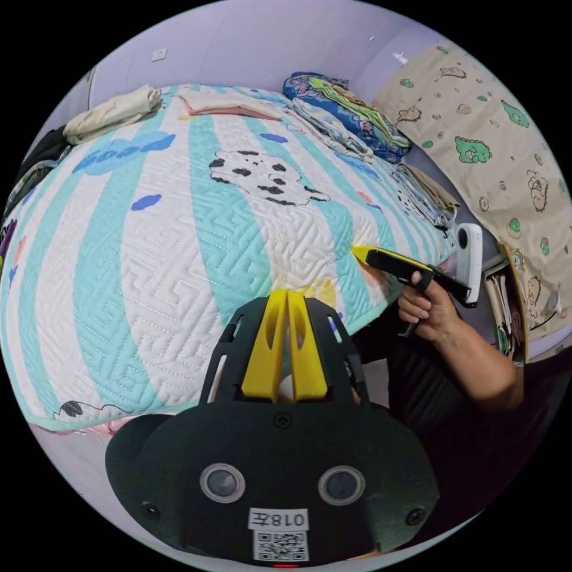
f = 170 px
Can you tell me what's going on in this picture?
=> A fisheye view shows a black gripper with yellow jaws in front of a bed with a striped quilt, while a person's hand holds another yellow-tipped gripper on the right.
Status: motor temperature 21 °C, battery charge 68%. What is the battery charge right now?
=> The battery charge is 68%.
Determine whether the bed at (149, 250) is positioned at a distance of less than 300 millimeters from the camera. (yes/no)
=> yes
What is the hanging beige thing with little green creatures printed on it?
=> It looks like a fabric curtain with a cartoon dinosaur print.
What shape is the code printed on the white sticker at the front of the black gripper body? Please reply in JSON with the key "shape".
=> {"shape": "square"}
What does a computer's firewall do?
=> A firewall monitors network traffic and blocks connections that its rules don't allow.
